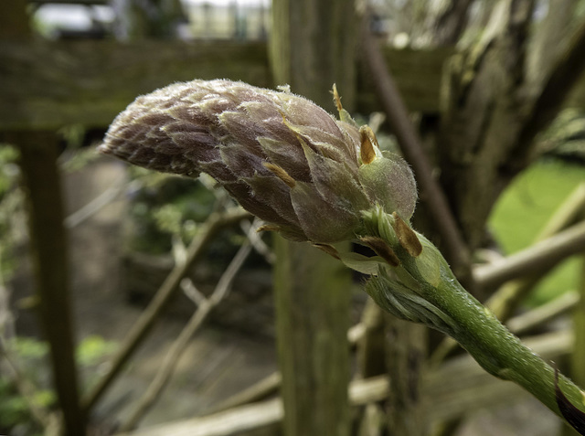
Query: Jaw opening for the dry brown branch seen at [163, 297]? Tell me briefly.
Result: Around 7 millimetres, I'd say.
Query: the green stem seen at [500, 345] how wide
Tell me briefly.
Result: Looks like 7 millimetres.
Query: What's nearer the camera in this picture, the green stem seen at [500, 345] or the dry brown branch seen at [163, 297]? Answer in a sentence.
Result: The green stem is closer to the camera.
